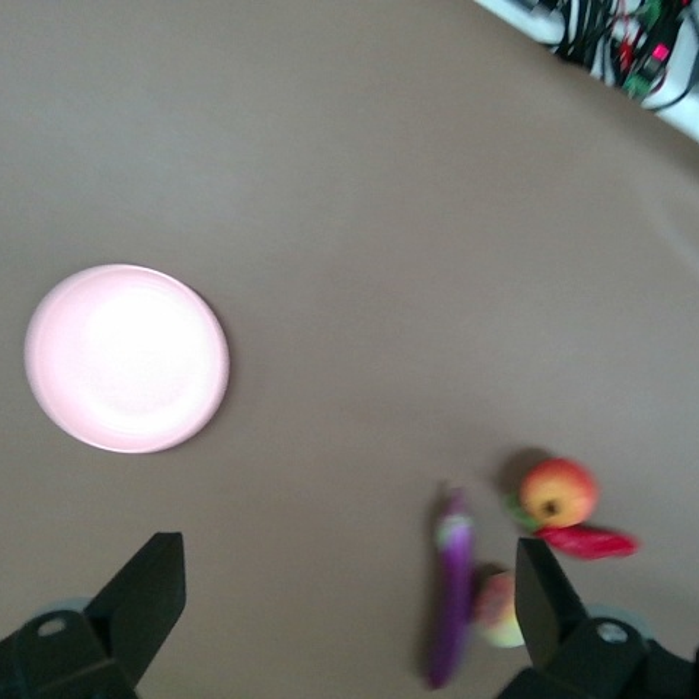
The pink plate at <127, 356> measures 20cm across.
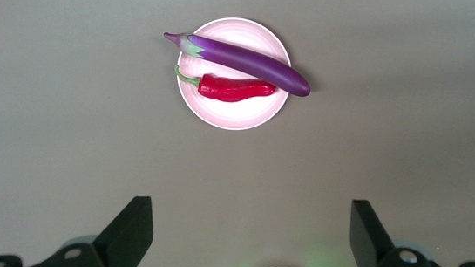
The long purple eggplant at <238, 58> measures 4cm across.
